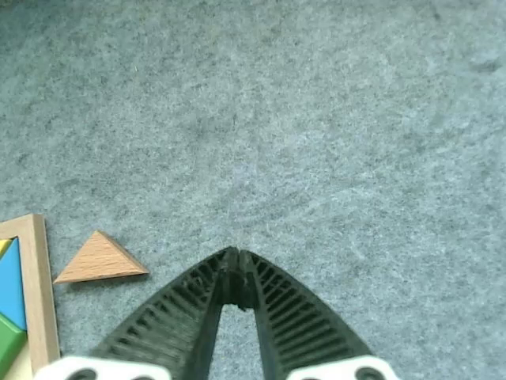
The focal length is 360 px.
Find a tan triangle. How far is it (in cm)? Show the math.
Location: (100, 259)
Endpoints: (95, 231), (100, 278)
Span in the image = √((100 - 95)² + (278 - 231)²) = 47 px
Actual span ≈ 2.4 cm
Distance = focal length × actual span / span in the image = 360 × 2.4 / 47 = 18.4 cm
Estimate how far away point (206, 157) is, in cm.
19.6
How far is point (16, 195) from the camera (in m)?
0.206
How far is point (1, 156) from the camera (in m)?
0.214
